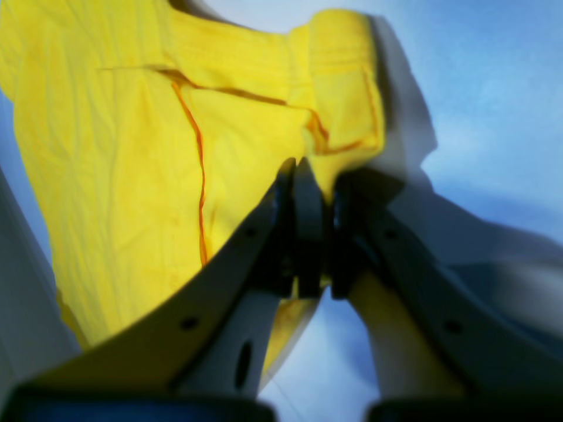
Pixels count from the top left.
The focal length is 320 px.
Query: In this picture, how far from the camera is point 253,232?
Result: 87 mm
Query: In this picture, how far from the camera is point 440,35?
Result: 80 mm
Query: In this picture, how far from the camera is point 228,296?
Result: 66 mm
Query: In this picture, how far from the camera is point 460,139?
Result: 83 mm
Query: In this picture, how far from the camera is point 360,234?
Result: 84 mm
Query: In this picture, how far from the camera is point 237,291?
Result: 68 mm
